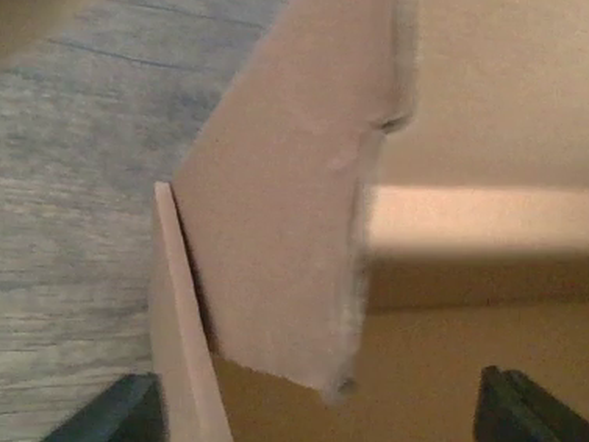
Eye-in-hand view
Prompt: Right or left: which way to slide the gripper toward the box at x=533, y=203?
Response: right

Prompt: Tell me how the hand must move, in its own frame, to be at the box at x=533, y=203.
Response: 3.6in to the right, 1.8in down and 6.4in forward.

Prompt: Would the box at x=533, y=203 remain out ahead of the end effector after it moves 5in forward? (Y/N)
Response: Y.

